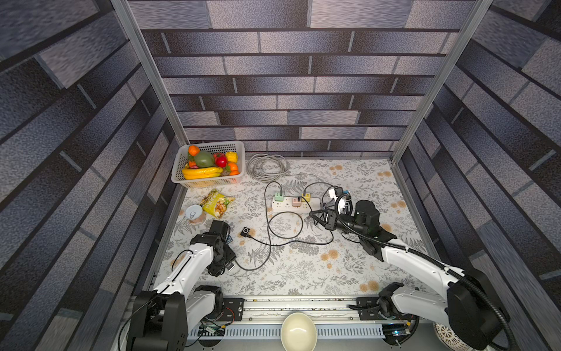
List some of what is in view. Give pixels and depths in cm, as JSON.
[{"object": "green charger plug", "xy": [278, 198], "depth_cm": 98.9}, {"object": "pink charger plug", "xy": [296, 204], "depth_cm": 98.7}, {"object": "yellow charger plug", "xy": [307, 196], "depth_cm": 98.3}, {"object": "pull-tab food can", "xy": [195, 214], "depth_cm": 93.9}, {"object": "coiled grey cable", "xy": [266, 168], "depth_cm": 119.4}, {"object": "white plastic fruit basket", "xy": [238, 147], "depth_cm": 118.0}]
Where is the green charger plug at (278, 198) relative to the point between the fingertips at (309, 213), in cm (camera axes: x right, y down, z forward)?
-12.0, -3.5, 21.8
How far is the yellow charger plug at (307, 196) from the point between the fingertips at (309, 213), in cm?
21.6
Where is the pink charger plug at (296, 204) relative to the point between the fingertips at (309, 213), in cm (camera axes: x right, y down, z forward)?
-3.6, -0.8, 21.5
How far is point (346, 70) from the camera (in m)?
0.902
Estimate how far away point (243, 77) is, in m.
0.923
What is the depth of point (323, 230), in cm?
95.7
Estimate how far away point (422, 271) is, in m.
0.497
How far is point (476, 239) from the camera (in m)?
0.739
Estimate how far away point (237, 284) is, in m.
0.813
